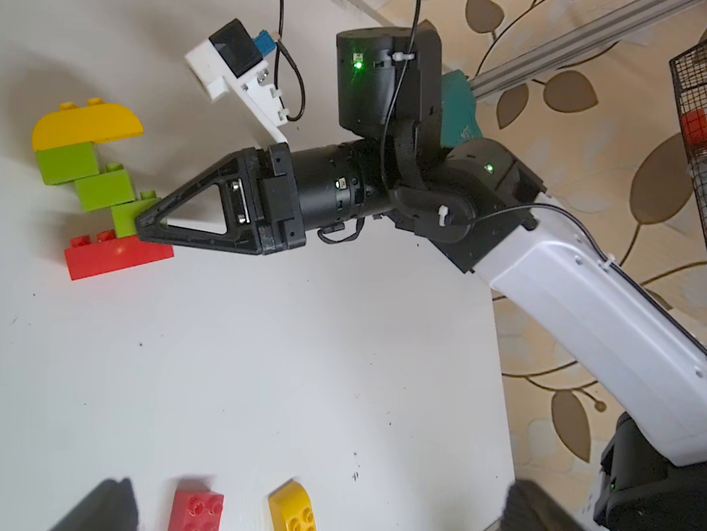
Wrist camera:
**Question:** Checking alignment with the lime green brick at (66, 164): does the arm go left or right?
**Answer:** Left.

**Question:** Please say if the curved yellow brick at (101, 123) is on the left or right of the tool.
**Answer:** Left.

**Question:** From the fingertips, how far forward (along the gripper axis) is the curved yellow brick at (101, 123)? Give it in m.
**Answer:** 0.237 meters.

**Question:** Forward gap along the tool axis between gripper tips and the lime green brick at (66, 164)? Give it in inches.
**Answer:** 8.6 inches.

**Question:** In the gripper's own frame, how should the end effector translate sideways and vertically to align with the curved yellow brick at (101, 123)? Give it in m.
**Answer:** 0.146 meters to the left, 0.029 meters up.

